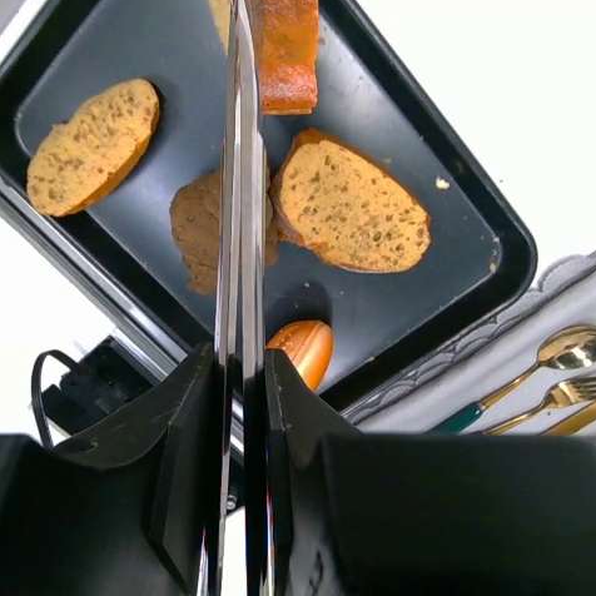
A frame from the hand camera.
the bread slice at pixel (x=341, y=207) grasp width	0.07 meters.
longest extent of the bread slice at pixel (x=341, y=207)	0.11 meters.
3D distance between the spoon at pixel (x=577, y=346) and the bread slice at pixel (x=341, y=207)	0.20 meters.
